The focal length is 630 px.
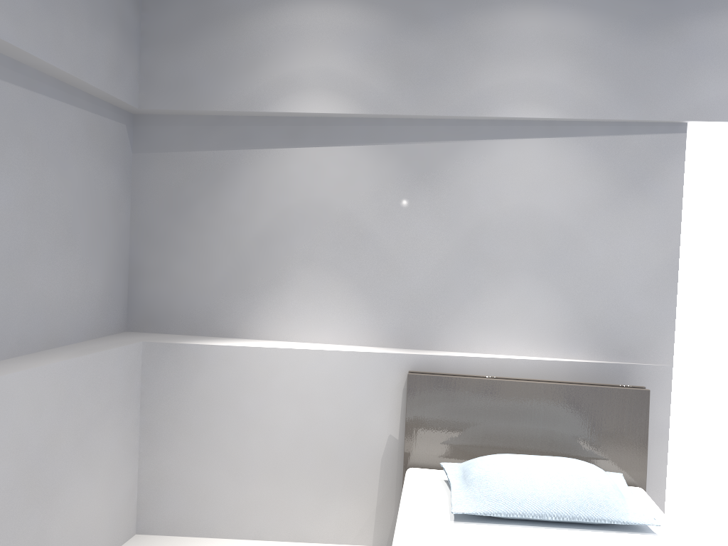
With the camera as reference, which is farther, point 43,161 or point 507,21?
point 507,21

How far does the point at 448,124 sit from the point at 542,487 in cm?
165

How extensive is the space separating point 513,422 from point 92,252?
2.03 m

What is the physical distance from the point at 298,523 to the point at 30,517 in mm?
1158

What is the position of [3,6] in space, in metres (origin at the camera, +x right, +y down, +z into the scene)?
(-1.19, -0.88, 2.07)

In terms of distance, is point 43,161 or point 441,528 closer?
point 441,528

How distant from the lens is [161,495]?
292cm

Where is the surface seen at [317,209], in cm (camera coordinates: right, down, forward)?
(-23, -31, 306)

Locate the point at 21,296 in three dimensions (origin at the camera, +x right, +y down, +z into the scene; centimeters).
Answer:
(-130, 9, 240)

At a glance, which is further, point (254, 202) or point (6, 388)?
point (254, 202)

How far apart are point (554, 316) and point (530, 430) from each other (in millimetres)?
544

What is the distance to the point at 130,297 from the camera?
3199 millimetres

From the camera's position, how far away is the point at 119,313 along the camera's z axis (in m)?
3.13

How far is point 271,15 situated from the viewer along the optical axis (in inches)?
117

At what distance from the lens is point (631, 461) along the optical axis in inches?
105

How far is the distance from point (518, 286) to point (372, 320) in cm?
71

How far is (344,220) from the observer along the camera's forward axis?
10.0 ft

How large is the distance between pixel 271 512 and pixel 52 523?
95 cm

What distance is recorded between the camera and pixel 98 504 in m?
2.62

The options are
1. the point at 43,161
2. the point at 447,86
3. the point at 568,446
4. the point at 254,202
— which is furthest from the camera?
the point at 254,202

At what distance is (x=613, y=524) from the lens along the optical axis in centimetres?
224

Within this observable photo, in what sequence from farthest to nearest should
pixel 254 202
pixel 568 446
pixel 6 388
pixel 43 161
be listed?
1. pixel 254 202
2. pixel 568 446
3. pixel 43 161
4. pixel 6 388

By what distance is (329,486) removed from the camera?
9.54 feet
